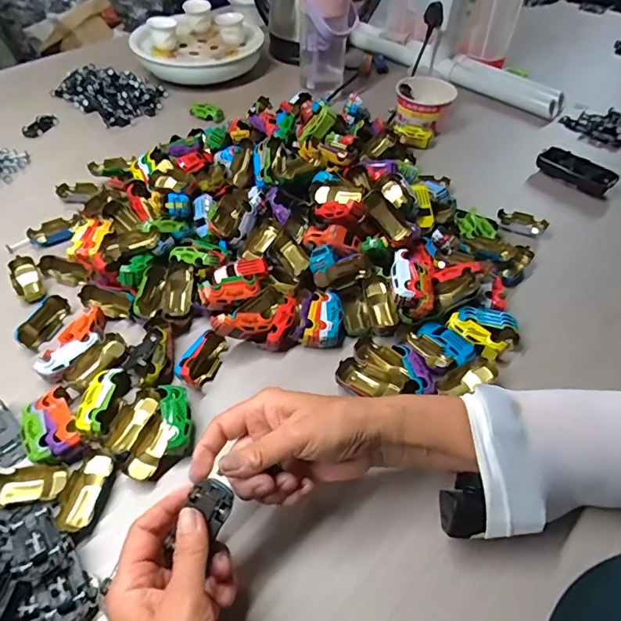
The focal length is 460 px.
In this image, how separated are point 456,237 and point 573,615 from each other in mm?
427

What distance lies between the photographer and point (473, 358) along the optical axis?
1.514 feet

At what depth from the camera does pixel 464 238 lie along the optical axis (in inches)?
22.54

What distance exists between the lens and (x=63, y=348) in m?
0.45

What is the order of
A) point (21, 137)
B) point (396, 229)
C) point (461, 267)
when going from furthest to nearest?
point (21, 137) → point (396, 229) → point (461, 267)

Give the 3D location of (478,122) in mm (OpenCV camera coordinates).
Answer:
(284, -319, 784)

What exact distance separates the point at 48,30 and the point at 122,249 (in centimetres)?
168.5

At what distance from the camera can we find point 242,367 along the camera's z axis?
18.87 inches

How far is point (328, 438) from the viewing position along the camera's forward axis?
0.32m

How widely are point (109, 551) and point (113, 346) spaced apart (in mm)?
193

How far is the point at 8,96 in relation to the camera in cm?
84.4

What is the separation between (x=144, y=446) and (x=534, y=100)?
76.1cm

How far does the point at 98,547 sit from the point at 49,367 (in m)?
0.17

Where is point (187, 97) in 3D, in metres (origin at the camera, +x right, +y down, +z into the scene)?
(-0.224, -0.387, 0.841)

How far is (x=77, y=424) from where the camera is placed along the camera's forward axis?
0.40 metres

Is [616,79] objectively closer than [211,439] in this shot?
No

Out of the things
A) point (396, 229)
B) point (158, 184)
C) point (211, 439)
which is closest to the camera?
point (211, 439)

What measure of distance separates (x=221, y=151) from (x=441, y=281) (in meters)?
0.36

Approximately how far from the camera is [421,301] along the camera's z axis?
1.553 ft

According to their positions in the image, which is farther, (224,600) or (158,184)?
(158,184)

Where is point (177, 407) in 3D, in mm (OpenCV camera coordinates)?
(-118, 87, 413)

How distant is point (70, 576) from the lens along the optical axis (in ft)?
1.10

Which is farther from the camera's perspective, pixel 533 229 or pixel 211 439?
pixel 533 229
